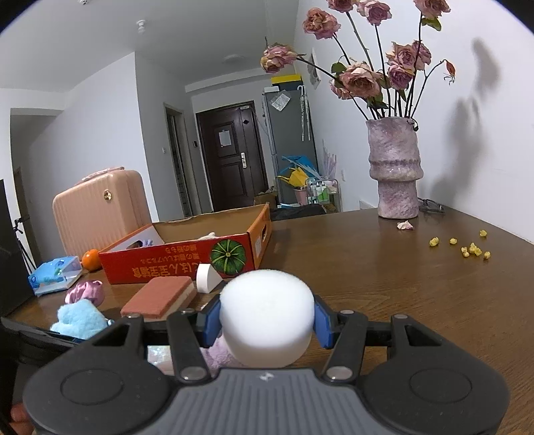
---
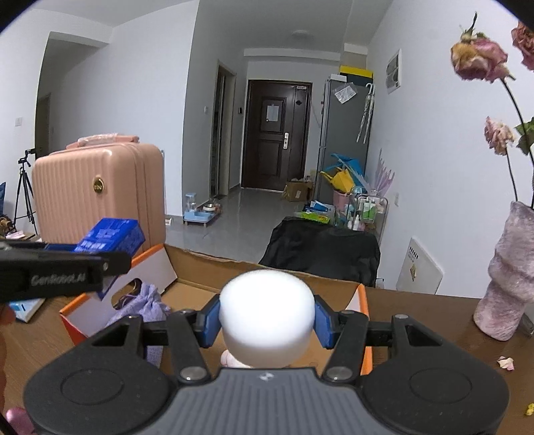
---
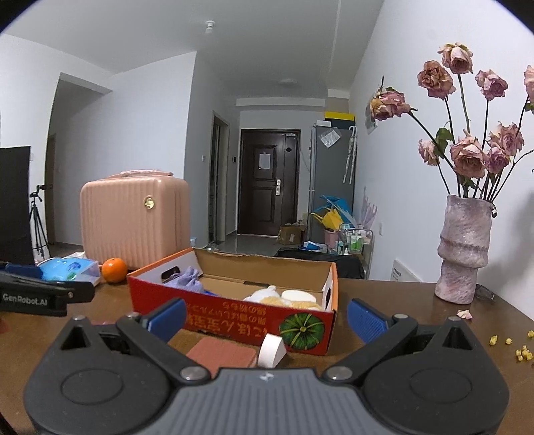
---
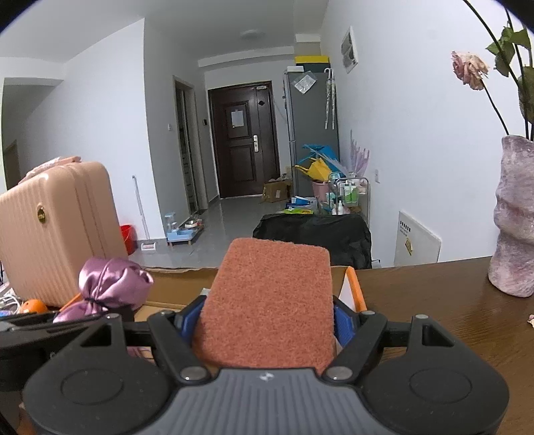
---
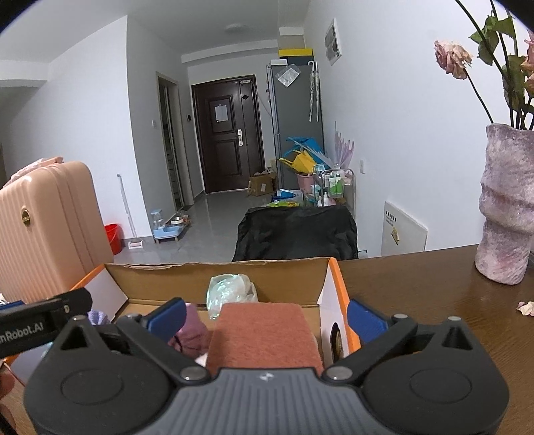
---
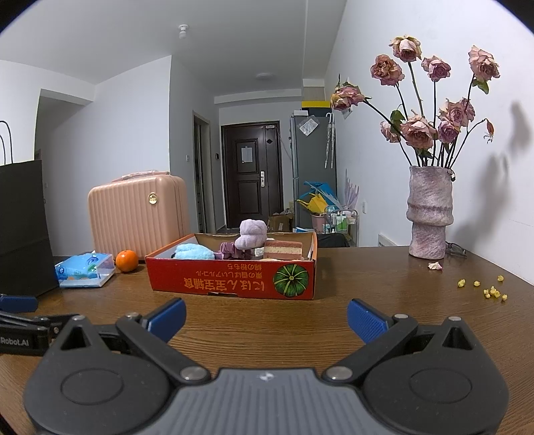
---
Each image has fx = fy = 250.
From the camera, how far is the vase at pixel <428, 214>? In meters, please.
0.52 m
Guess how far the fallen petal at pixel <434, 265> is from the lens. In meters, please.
0.48 m
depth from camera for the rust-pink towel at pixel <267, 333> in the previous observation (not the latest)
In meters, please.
0.16 m
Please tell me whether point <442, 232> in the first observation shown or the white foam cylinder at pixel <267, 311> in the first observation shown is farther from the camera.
Point <442, 232> in the first observation shown
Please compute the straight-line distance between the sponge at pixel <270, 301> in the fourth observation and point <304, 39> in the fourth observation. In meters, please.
3.72 m
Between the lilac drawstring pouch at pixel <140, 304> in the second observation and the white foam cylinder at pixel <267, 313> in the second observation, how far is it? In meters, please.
0.25 m
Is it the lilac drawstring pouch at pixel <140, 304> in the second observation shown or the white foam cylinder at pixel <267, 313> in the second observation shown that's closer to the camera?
The white foam cylinder
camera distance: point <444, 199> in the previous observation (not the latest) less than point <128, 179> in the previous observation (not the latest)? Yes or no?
Yes
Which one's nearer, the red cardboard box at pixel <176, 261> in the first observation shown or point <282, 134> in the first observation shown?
The red cardboard box at pixel <176, 261> in the first observation shown
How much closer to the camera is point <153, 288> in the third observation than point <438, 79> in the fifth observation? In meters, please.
0.21 m
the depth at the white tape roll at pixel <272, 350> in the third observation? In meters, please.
0.28 m
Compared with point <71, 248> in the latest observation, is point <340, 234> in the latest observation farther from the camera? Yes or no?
No
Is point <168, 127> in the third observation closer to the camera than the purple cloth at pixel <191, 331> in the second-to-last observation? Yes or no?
No
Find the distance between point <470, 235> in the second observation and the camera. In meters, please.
0.68 m
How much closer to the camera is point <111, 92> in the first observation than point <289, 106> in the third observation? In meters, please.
1.94 m
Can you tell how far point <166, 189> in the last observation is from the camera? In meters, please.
0.59 m
